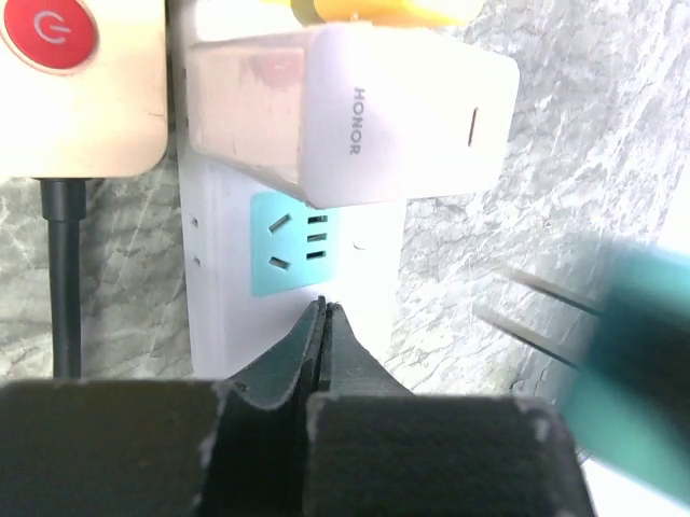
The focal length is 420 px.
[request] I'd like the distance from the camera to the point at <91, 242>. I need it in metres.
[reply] It's 0.129 m away.
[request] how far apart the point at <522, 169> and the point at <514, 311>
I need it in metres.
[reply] Around 0.109 m, point to point.
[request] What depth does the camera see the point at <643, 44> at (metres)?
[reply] I'd estimate 0.298 m.
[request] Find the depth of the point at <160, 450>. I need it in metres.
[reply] Roughly 0.031 m.
